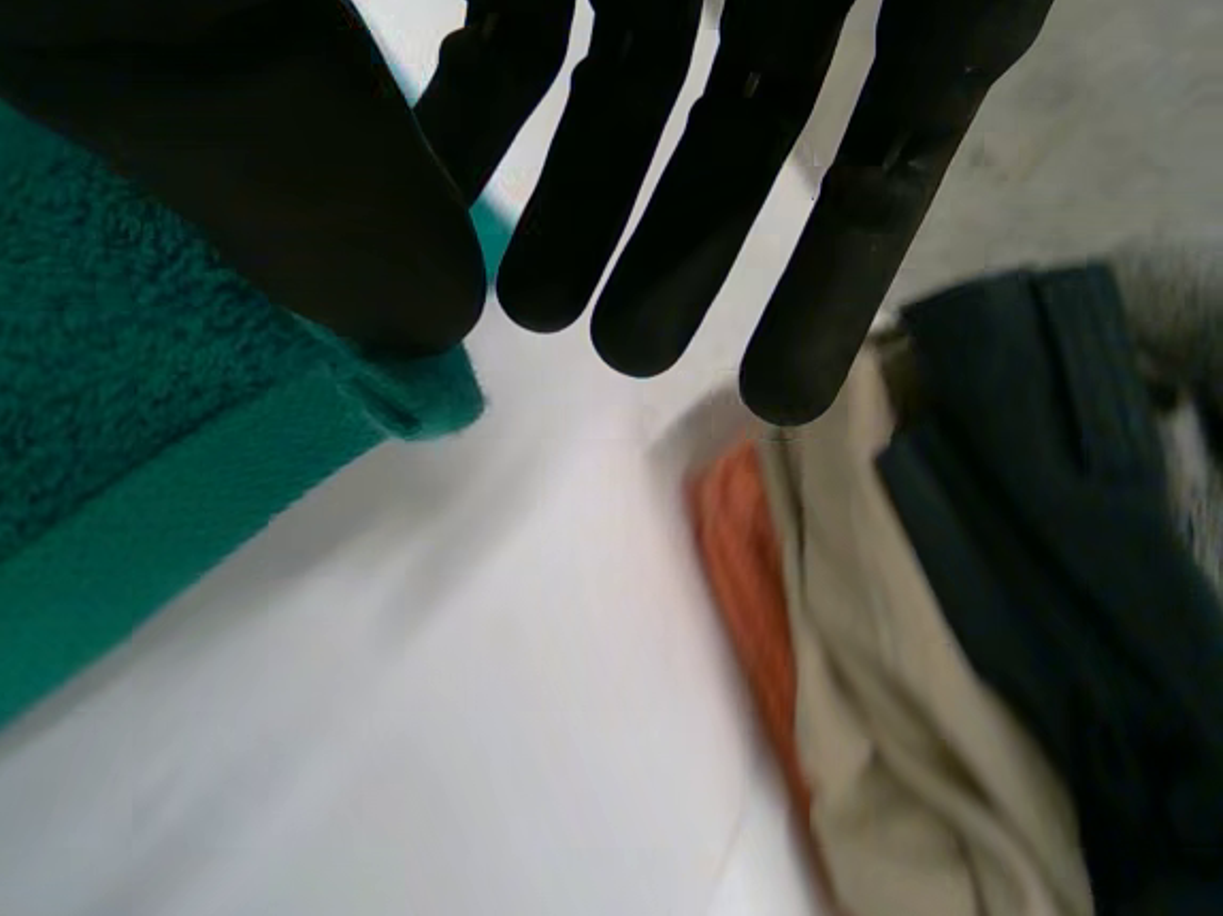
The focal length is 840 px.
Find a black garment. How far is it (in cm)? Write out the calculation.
Pixel: (1025, 484)
Edge pixels: (961, 641), (1194, 565)
Size in the image = √((1194 - 961)² + (641 - 565)²) = 245 px
True size ≈ 5.8 cm
Distance = focal length · true size / size in the image = 840 · 5.8 / 245 = 19.9 cm
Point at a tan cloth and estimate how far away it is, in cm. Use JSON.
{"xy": [940, 810], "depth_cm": 24.4}
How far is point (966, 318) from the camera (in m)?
0.219
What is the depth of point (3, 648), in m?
0.147
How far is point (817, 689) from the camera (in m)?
0.261
